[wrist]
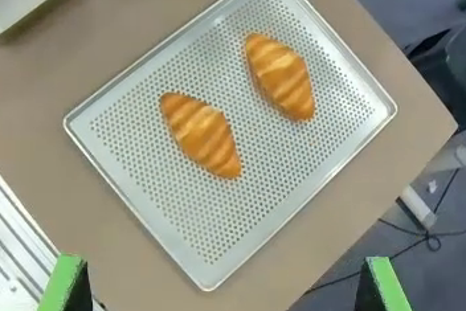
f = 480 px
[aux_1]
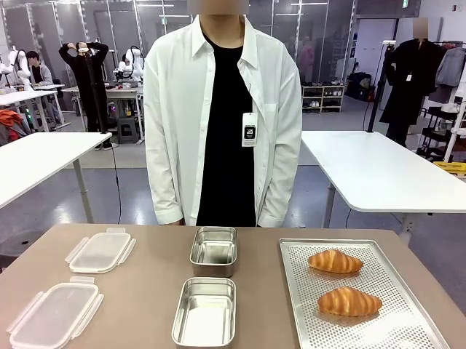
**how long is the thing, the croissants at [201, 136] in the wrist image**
0.140 m.

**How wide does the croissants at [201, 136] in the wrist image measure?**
0.072 m.

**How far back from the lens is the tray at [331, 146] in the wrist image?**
0.699 m.

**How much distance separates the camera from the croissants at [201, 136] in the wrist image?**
0.622 m.

